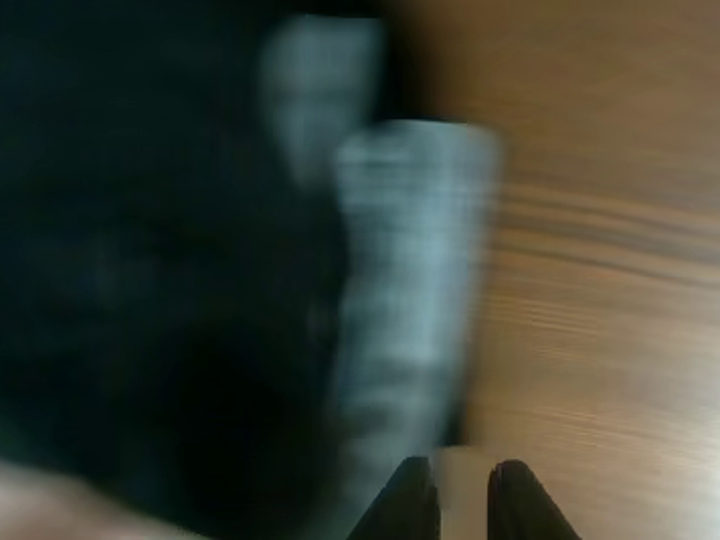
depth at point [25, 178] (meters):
0.316
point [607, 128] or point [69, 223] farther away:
point [69, 223]
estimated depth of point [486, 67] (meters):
0.225
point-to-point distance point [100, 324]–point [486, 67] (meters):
0.218
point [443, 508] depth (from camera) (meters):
0.314
